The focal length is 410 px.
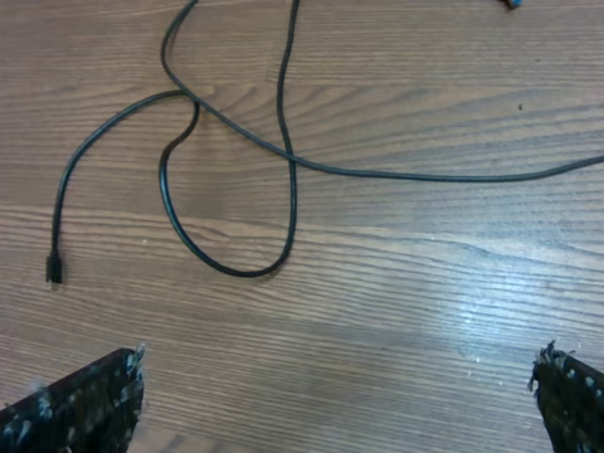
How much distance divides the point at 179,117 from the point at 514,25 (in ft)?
0.960

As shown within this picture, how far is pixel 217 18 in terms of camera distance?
393mm

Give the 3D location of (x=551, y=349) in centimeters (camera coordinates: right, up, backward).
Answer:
(16.2, -8.0, -24.9)

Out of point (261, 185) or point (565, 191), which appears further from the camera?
point (261, 185)

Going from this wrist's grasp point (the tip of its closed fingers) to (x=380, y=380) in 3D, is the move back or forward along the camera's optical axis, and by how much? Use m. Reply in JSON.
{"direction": "forward", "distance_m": 0.178}

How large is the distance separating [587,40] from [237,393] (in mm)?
374

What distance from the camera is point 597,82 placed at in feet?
0.931

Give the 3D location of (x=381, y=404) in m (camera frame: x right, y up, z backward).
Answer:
(0.054, -0.119, -0.269)

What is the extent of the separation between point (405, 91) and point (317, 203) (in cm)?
11.6

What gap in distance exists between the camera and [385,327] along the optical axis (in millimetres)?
281

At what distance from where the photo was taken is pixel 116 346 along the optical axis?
0.331m

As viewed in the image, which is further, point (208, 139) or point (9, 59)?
point (9, 59)

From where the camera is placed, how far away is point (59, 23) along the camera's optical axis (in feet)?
1.457

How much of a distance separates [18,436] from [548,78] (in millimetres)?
356

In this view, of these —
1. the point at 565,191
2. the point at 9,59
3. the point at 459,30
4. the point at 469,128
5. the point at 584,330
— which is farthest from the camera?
the point at 9,59

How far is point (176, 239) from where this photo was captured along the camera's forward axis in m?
0.342

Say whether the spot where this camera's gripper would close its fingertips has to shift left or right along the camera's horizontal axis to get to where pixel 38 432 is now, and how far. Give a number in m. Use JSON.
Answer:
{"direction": "left", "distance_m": 0.051}

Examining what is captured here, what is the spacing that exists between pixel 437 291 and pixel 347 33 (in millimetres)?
232

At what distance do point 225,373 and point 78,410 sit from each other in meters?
0.235

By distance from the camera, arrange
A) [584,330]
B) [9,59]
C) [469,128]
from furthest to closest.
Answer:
[9,59], [469,128], [584,330]

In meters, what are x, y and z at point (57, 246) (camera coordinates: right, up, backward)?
(-0.208, -0.017, -0.370)

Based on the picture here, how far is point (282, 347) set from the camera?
0.296 m

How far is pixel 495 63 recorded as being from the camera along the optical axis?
309 millimetres

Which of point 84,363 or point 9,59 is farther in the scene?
point 9,59

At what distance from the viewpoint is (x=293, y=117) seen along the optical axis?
34.3cm

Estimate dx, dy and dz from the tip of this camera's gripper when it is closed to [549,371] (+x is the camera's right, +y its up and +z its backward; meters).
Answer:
(0.047, 0.001, 0.008)

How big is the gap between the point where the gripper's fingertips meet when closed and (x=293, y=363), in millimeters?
207
